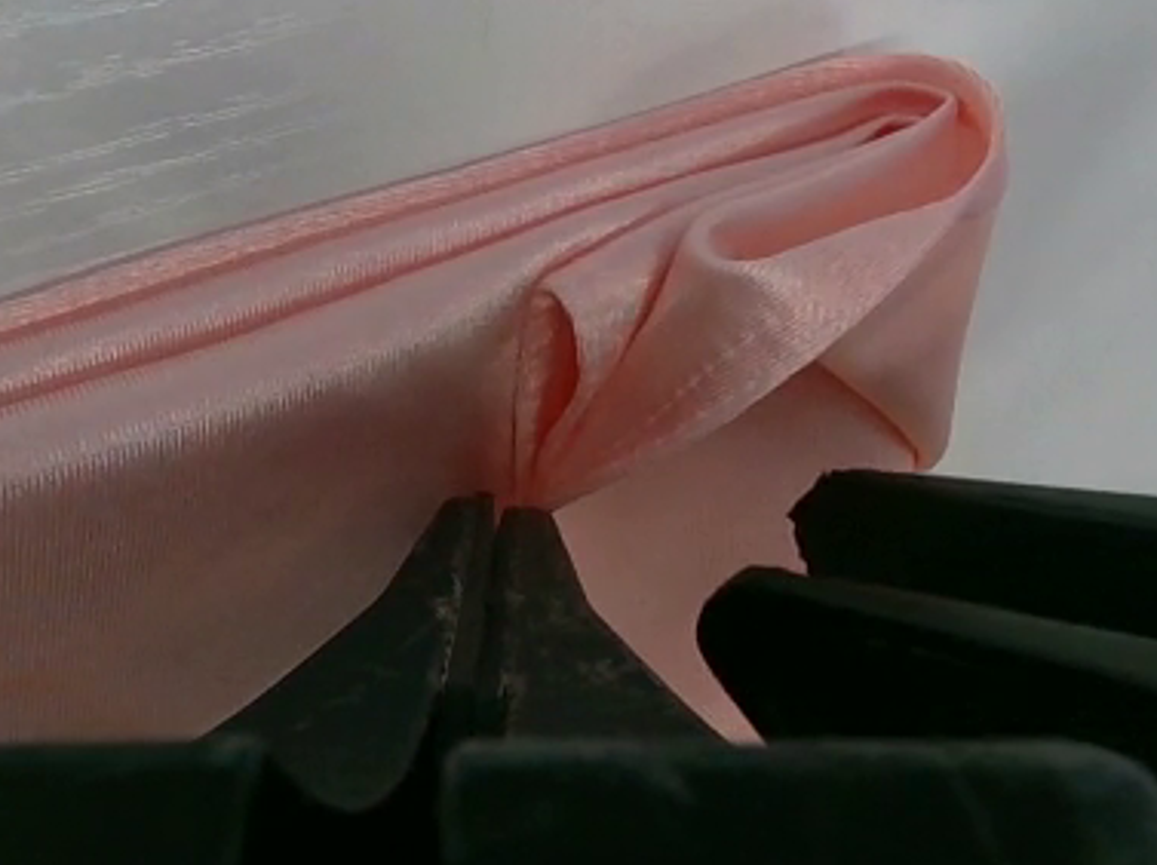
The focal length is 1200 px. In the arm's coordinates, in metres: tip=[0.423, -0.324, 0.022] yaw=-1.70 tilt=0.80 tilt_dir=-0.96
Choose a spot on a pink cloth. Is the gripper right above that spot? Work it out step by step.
Pink cloth: pixel (78, 510)
Going straight down, the gripper lands at: (467, 501)
Gap right in the image ≈ -0.050 m
Gap up in the image ≈ 0.018 m
Image right, in the arm's axes = (cos(yaw), sin(yaw)) = (cos(-1.70), sin(-1.70)) = (-0.129, -0.992)
Image up, in the arm's axes = (-sin(yaw), cos(yaw)) = (0.992, -0.129)
Move = gap right × image right + gap up × image up = -0.050 × (-0.129, -0.992) + 0.018 × (0.992, -0.129) = (0.024, 0.047) m
Goal = tip + move = (0.423, -0.324) + (0.024, 0.047) = (0.447, -0.277) m
Length of the move = √(0.024² + 0.047²) = 0.053 m
Lined up (within 0.02 m)? 0.053 ≥ 0.02, so no
